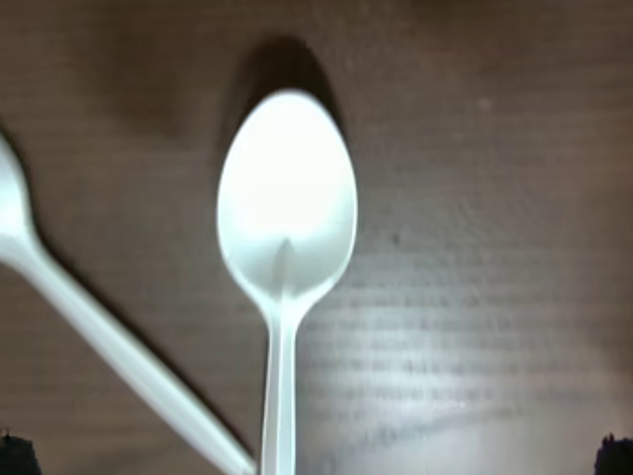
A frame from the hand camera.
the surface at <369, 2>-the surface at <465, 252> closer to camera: The surface at <369, 2>.
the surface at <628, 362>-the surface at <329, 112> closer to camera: The surface at <329, 112>.
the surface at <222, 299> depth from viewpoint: 18 centimeters.
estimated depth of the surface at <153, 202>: 17 centimeters.
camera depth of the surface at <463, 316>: 18 centimeters.
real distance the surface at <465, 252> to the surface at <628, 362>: 7 centimeters.
